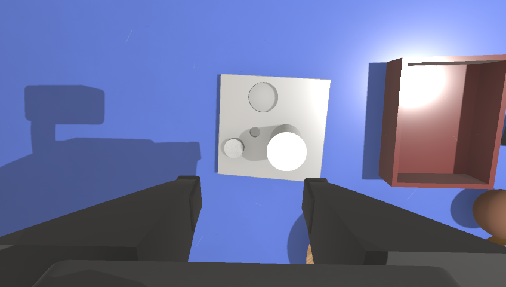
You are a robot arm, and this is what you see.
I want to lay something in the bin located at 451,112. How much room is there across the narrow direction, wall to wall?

About 6.9 cm

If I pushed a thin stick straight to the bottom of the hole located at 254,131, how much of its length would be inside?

About 0.5 cm

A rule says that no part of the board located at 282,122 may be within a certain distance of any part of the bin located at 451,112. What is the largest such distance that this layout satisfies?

About 4.8 cm

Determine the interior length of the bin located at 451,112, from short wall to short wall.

About 9.4 cm

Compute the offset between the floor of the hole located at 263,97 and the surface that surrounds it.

About 0.5 cm

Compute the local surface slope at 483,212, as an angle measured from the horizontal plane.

About 76°

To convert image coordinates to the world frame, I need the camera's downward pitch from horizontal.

About 77°

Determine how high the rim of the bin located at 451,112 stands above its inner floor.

About 2.8 cm

